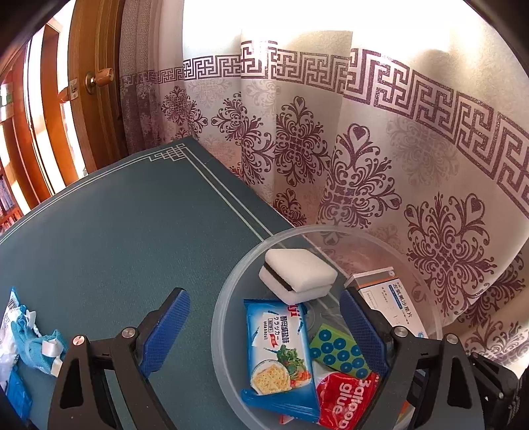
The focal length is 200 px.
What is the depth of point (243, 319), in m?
0.159
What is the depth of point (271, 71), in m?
0.172
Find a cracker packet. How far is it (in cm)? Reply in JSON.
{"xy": [278, 357], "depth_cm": 12.5}
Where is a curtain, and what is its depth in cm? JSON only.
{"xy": [380, 149], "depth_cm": 15.5}
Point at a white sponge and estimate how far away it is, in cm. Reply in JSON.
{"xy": [298, 275], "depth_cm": 15.2}
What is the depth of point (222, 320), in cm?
13.8
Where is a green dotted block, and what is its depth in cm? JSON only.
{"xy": [341, 351], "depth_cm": 13.3}
